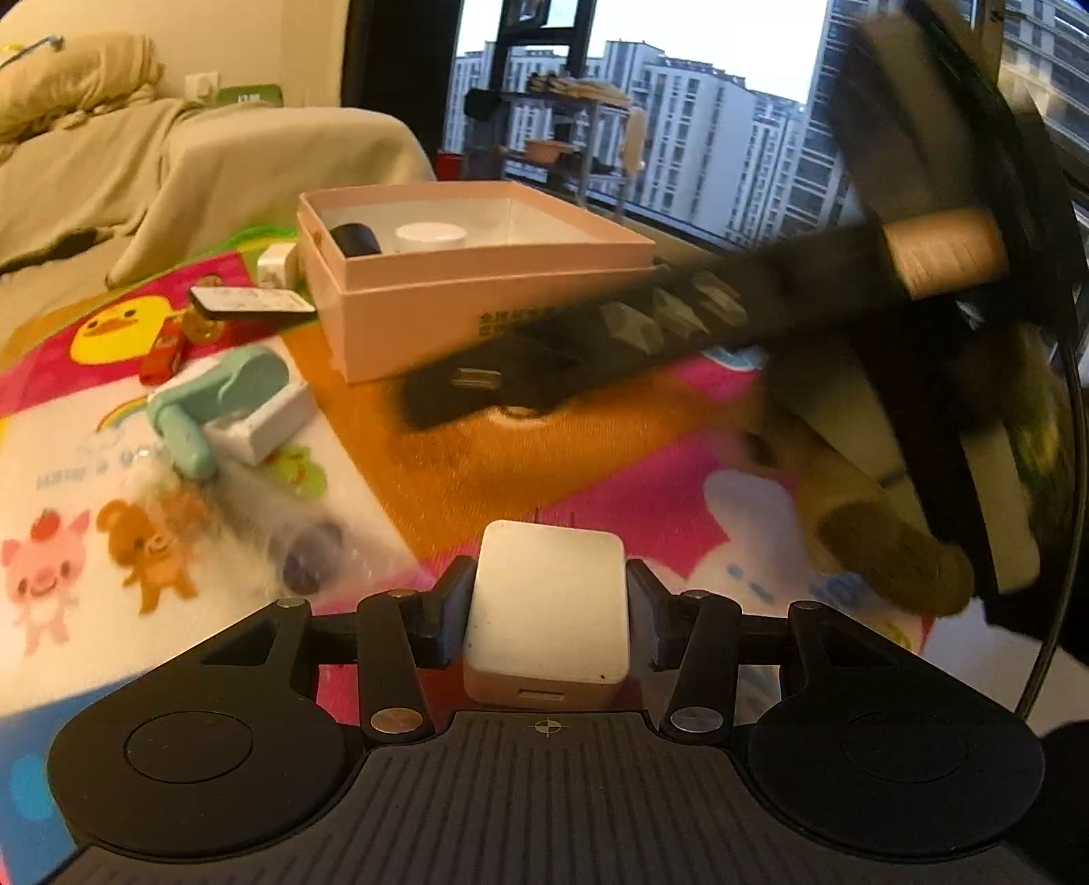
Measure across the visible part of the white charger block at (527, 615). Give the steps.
Physical size ≈ 3.7 cm
Edge pixels: (470, 610), (629, 625)
Apparent size = sqrt((629 - 470)^2 + (625 - 610)^2) = 160 px
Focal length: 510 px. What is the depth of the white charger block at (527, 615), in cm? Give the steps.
Distance = focal length * physical size / apparent size = 510 * 3.7 / 160 = 11.8 cm
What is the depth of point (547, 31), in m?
2.13
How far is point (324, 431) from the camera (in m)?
0.22
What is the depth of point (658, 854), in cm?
3.8
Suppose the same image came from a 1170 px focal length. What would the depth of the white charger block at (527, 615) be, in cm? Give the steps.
Distance = focal length * physical size / apparent size = 1170 * 3.7 / 160 = 27.1 cm
